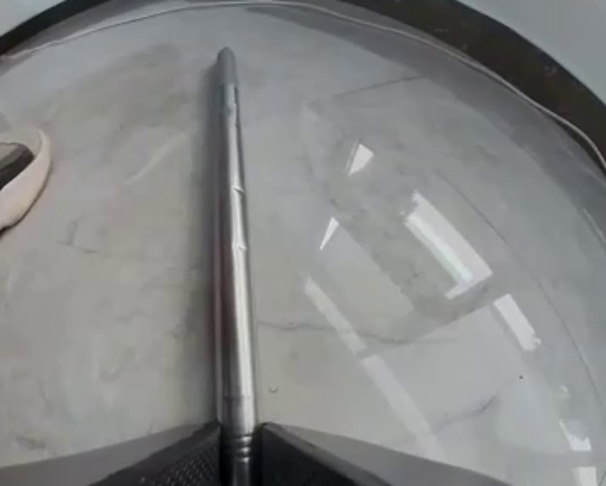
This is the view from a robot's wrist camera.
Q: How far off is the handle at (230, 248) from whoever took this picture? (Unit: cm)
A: 13.4
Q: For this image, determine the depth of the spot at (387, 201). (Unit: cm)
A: 17.6
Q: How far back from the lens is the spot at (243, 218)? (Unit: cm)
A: 14.7
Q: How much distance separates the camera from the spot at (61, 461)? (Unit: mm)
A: 63
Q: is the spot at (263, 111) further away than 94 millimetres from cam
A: yes
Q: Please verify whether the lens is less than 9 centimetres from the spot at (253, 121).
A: no
